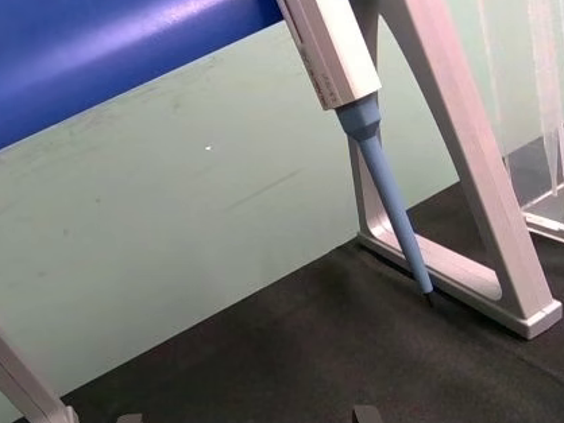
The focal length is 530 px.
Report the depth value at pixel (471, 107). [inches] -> 11.1 inches
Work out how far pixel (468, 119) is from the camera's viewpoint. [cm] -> 28.2 centimetres
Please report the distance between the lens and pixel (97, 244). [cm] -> 66.5 centimetres
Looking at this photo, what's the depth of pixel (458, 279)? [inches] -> 13.8 inches
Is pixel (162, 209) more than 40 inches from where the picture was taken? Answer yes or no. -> no
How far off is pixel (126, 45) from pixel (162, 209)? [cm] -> 47.0 centimetres
